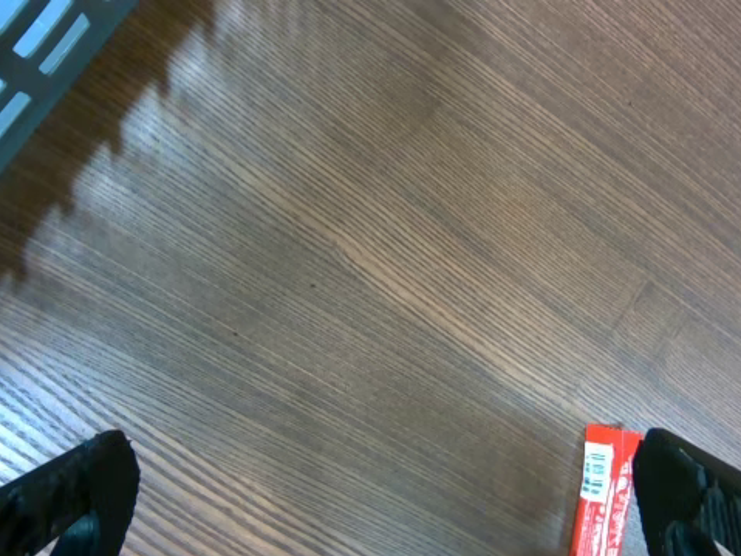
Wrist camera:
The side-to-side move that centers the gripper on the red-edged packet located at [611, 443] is 13 cm to the right.
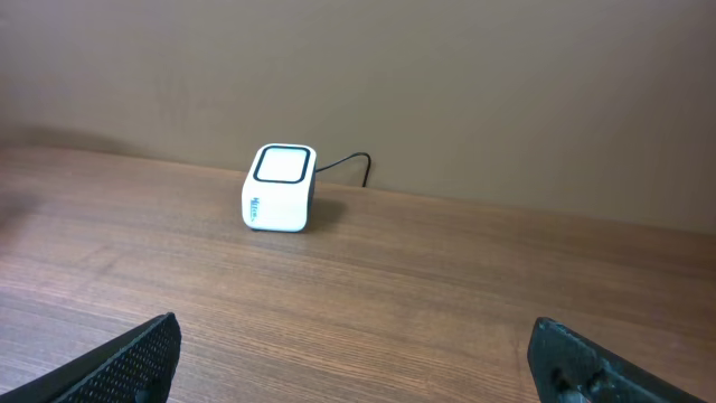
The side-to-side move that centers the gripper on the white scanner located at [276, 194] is 11 cm to the left.
